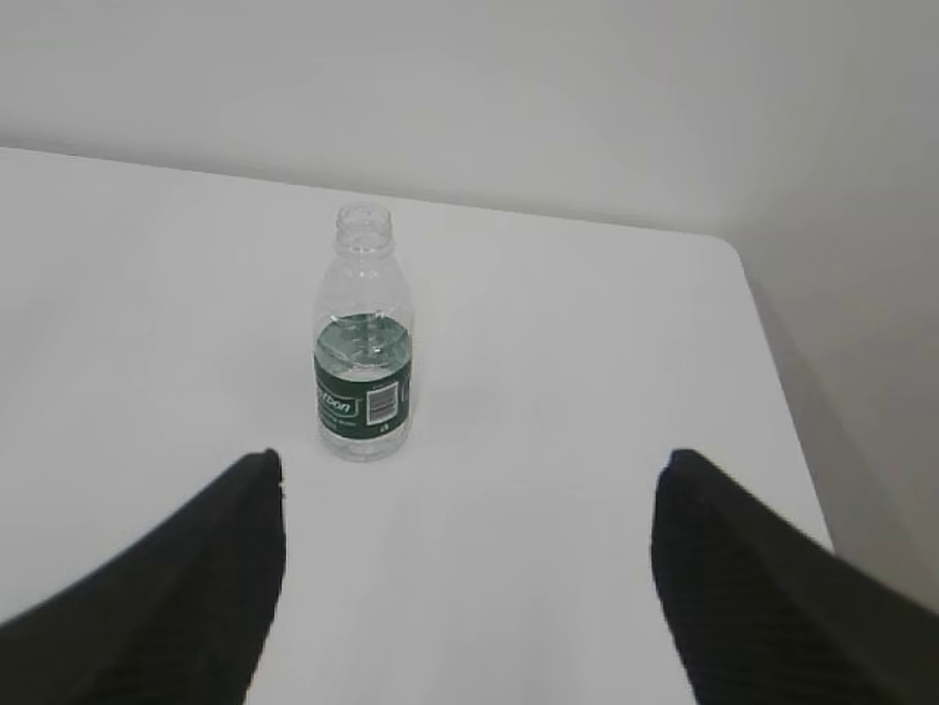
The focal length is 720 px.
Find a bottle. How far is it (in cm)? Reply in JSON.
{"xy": [363, 319], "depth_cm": 40.6}
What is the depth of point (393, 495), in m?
0.462
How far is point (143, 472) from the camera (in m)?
0.456
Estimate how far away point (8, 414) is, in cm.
47.8
